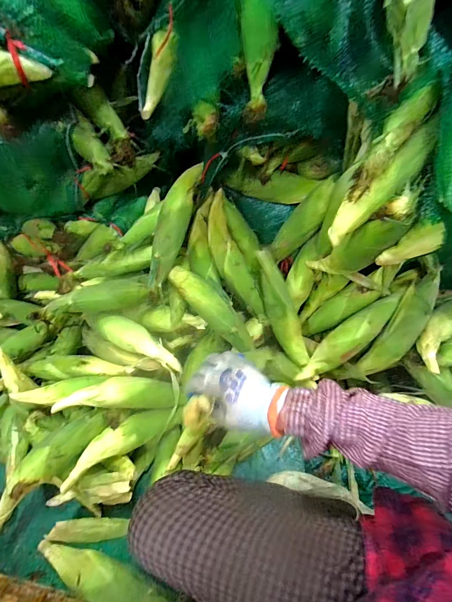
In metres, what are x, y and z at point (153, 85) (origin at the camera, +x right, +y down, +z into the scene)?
(-0.155, -0.463, 0.651)

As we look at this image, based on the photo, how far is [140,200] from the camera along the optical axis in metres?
0.874

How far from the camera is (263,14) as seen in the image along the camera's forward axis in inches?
18.90

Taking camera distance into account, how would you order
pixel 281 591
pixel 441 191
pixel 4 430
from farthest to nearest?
pixel 4 430 > pixel 441 191 > pixel 281 591

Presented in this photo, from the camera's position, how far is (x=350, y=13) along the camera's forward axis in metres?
0.474

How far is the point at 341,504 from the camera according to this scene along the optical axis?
0.508 meters

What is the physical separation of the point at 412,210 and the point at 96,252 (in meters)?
0.780

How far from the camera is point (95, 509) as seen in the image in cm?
72.7

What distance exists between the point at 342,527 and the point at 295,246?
1.855 feet

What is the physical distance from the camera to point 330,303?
0.808m

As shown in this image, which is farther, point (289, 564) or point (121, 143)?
point (121, 143)

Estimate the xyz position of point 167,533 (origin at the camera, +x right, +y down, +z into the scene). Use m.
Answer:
(-0.081, 0.318, 0.415)

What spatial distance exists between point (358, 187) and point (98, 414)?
70.1 centimetres

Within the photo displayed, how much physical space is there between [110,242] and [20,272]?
63.1 cm

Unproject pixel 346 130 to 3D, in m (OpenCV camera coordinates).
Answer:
(0.240, -0.338, 0.602)

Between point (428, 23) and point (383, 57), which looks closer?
point (428, 23)

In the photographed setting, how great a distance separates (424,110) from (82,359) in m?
0.877

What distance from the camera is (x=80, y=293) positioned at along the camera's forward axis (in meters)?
0.746

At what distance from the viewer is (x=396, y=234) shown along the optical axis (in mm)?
501

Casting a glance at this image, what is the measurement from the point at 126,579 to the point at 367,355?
712 mm

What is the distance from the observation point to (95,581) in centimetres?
61.3

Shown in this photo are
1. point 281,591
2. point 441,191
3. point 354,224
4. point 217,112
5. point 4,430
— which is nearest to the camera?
point 281,591

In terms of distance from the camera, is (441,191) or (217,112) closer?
(441,191)
